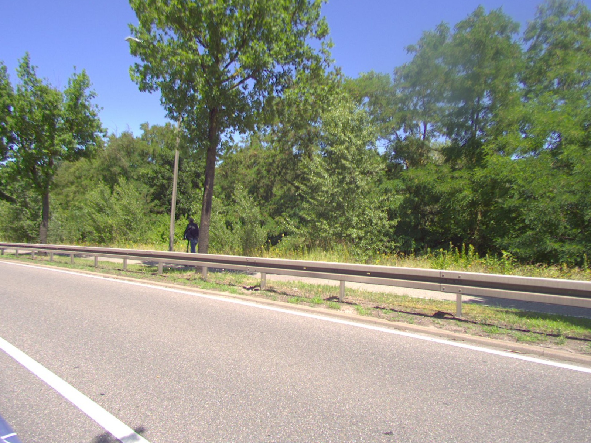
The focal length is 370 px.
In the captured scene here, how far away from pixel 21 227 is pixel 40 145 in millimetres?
18962

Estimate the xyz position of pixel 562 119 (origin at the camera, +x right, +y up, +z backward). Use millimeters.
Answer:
(9160, 3408, -13357)

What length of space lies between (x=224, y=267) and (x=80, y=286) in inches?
154

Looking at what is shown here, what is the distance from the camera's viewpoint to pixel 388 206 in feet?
61.6

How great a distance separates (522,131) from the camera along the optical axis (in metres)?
15.3

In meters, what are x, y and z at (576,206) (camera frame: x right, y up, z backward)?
(9.87, 0.53, -13.72)

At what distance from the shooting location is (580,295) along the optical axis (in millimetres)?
4531

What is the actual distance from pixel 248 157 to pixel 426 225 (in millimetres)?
12558

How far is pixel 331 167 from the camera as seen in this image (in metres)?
17.0

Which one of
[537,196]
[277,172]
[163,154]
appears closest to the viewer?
[537,196]

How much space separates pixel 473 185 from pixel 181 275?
42.7ft

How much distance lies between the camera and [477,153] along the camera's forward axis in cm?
1776

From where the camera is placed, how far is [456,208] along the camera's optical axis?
56.4 ft

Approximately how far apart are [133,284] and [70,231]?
27.5 m

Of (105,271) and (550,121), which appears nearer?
(105,271)

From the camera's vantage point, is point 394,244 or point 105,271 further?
point 394,244

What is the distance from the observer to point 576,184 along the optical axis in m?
12.5

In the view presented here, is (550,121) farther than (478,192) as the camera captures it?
No

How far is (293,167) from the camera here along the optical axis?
23142 millimetres

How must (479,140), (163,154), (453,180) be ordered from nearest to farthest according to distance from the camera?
(453,180) < (479,140) < (163,154)

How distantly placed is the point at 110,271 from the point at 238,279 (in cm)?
455

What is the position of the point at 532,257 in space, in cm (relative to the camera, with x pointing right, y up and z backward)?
(887, -130, -1449)

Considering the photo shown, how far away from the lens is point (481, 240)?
20.0 metres
